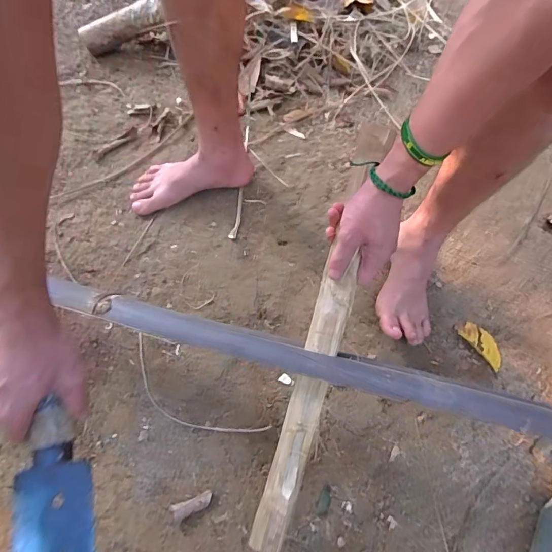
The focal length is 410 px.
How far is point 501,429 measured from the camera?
2.068 feet

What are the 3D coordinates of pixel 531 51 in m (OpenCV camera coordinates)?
(0.185, -0.162, 0.295)

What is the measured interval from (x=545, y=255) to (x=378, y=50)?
0.58m

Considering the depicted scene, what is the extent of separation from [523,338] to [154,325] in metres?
0.60

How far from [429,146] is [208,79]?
368 mm

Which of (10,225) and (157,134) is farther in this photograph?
(157,134)

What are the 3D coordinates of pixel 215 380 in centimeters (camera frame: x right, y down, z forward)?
(-9.7, 17.0, 66.1)

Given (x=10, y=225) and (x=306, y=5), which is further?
(x=306, y=5)

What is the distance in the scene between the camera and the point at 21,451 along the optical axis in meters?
0.62

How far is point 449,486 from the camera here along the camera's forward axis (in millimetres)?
586

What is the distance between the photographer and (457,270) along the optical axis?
2.442 ft

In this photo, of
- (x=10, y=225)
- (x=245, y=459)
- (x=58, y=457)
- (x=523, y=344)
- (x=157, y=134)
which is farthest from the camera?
(x=157, y=134)

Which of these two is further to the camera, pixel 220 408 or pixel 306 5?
pixel 306 5

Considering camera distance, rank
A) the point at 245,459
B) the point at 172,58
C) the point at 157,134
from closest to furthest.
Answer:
the point at 245,459, the point at 157,134, the point at 172,58

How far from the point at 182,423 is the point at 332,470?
9.29 inches

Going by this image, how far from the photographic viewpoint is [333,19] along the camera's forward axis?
911 mm

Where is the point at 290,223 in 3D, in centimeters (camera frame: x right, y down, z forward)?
(2.8, -10.1, 78.6)

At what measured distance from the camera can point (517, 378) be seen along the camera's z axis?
2.177ft

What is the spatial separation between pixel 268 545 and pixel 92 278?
516mm

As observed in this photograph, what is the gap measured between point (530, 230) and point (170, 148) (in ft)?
2.43

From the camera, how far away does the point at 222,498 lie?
1.922 feet

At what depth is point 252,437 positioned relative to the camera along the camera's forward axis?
24.59 inches

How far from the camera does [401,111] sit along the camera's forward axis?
2.980ft
